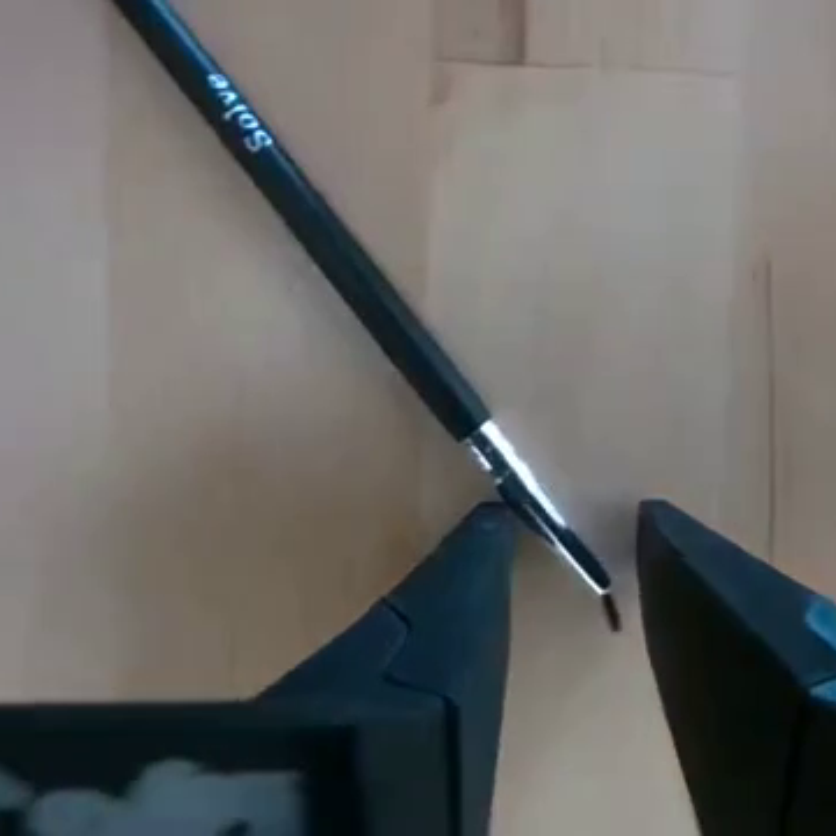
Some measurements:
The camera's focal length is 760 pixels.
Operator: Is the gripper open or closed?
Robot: It is open.
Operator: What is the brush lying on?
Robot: The brush is lying on a light wooden surface.
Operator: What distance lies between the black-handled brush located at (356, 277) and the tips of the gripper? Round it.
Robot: Something like 2 inches.
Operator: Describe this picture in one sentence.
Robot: A thin brush with a black handle and a silver metal collar lies on a pale wooden surface, with its tip near two dark gripper fingers.
